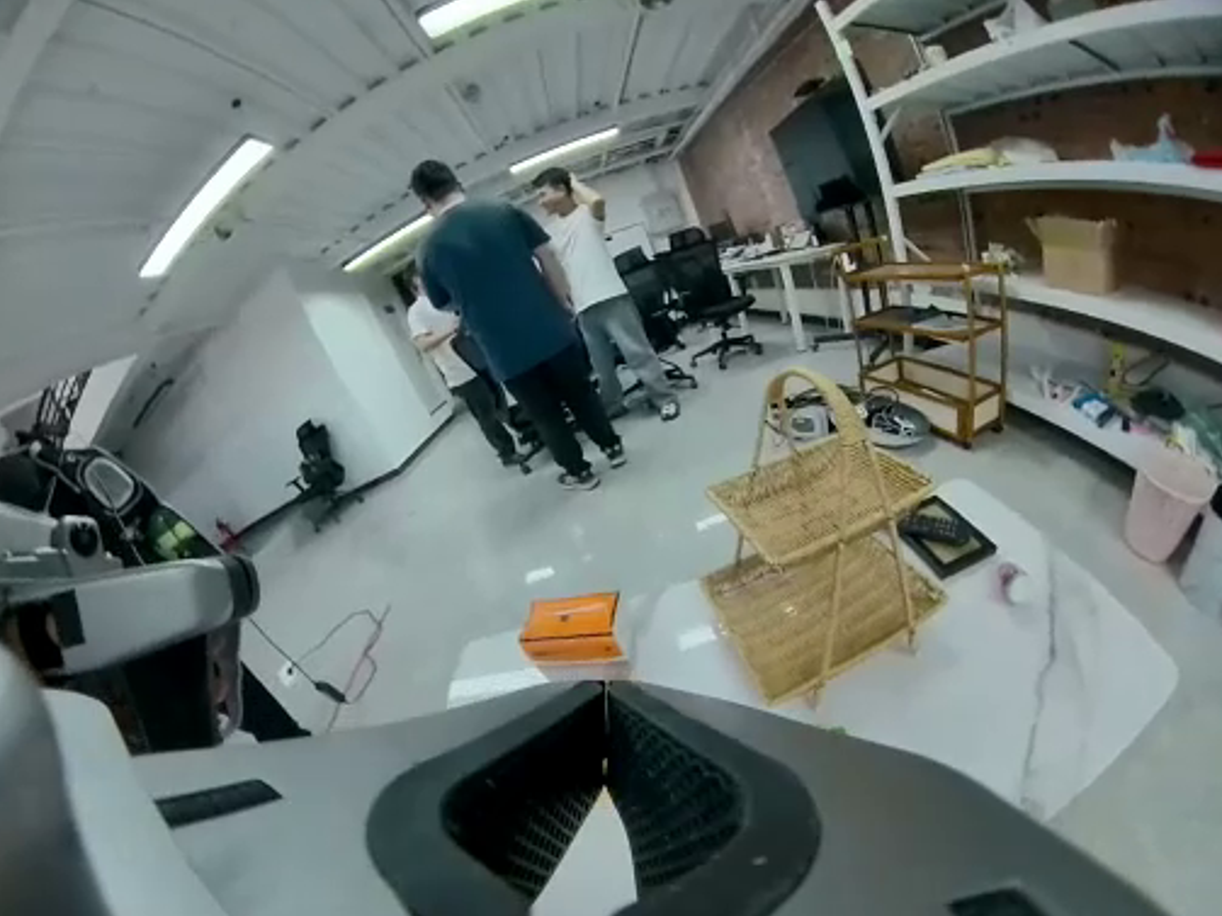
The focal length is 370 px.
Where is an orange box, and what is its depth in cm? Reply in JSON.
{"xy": [567, 630], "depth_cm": 50.6}
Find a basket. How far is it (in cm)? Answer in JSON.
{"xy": [832, 492], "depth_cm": 37.5}
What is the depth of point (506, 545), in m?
1.807
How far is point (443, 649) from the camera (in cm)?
131.4
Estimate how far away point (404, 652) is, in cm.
136.8
